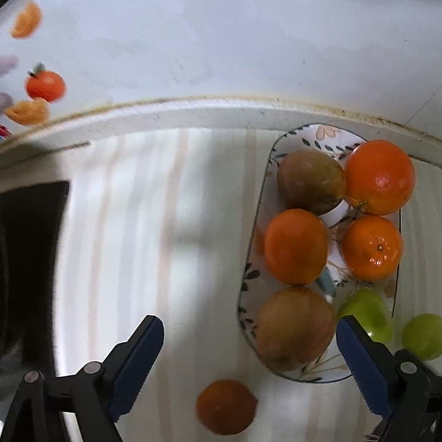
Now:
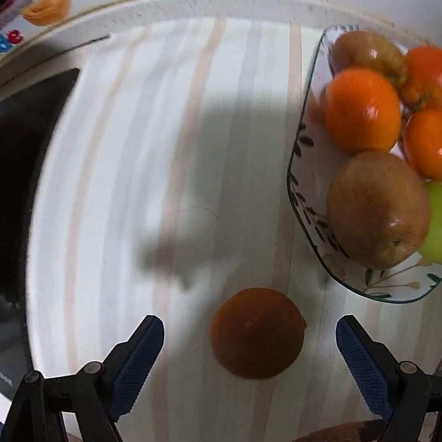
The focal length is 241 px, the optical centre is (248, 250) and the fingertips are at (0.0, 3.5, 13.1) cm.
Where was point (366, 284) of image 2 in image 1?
[302, 372]
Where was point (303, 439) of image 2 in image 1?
out of view
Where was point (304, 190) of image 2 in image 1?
[252, 314]
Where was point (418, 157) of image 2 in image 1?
[351, 264]
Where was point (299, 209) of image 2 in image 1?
[248, 331]
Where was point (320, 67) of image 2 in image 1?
[267, 192]
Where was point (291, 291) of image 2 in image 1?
[248, 379]
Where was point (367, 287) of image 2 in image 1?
[302, 374]
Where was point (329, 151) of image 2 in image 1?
[271, 279]
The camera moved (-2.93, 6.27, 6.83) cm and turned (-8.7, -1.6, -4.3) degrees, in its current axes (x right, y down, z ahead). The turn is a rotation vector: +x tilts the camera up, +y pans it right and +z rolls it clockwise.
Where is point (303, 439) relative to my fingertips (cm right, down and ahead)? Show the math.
Match in image 1: out of view, so can't triangulate
Depth by eye ~ 16.1 cm
Right of the camera ~ 4.9 cm
Down from the camera ~ 16.6 cm
Offset = (right, down, depth) - fingertips = (4.9, 16.6, 16.1) - (0.0, 3.5, 13.1) = (4.9, 13.1, 3.0) cm
Is that point where the fingertips would close? no
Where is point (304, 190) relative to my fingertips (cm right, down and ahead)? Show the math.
Match in image 1: (252, 314)
Lens distortion: small
Corrected for the turn = (252, 314) rotated by (8.7, 1.6, 4.3) degrees = (255, 276)
Disparity in y = 276 - 190 = 86 px
Pixels from centre = 276 - 250 = 26 px
Depth = (focal length * move down - pixels from centre * move ahead) / disparity = (241 * 6.27 - 26 * 6.83) / 86 = (1511.07 - 177.58) / 86 = 1333.49 / 86 = 15.5 cm
Right of the camera ~ 3.7 cm
Down from the camera ~ -4.0 cm
Offset = (right, down, depth) - fingertips = (3.7, -4.0, 15.5) - (0.0, 3.5, 13.1) = (3.7, -7.5, 2.4) cm
Is that point where the fingertips would close? no
